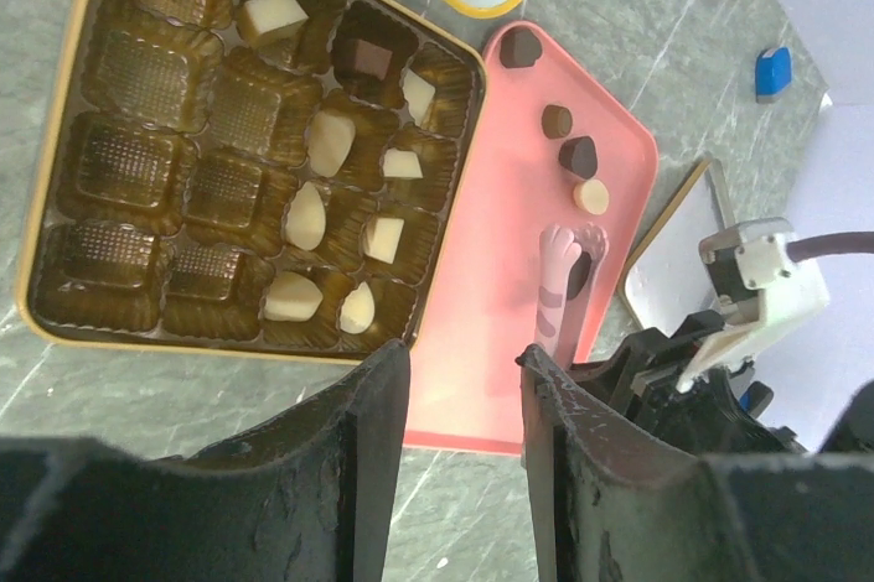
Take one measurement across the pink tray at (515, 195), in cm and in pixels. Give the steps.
Physical span ≈ 31.8 cm
Opposite edges: (489, 450), (581, 67)
Span in the image = √((581 − 489)² + (450 − 67)²) = 394 px
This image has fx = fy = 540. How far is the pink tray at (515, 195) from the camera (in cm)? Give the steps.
Depth = focal length × physical span ÷ span in the image = 540 × 31.8 ÷ 394 = 43.6 cm
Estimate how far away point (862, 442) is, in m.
0.158
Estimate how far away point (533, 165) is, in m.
0.410
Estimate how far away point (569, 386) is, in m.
0.108
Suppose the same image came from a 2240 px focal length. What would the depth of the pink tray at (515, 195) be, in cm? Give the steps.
Depth = focal length × physical span ÷ span in the image = 2240 × 31.8 ÷ 394 = 180.8 cm
